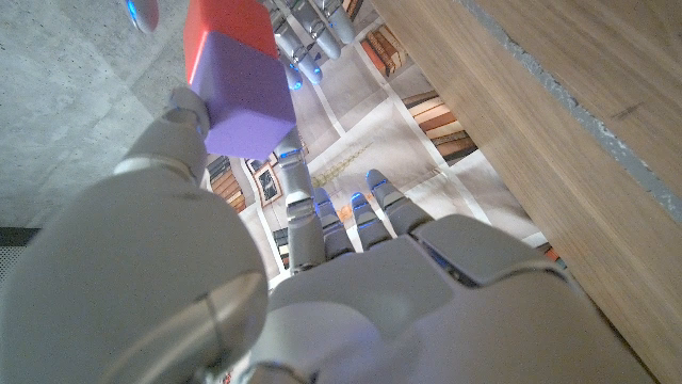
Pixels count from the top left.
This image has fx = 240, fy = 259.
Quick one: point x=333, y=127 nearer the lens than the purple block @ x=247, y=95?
Nope
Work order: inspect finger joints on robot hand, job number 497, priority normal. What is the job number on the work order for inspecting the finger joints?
The job number is 497.
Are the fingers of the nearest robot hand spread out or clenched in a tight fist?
Spread out
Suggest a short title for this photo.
Robot hands with coloured blocks
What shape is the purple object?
It is a block with flat faces, roughly like a cube.
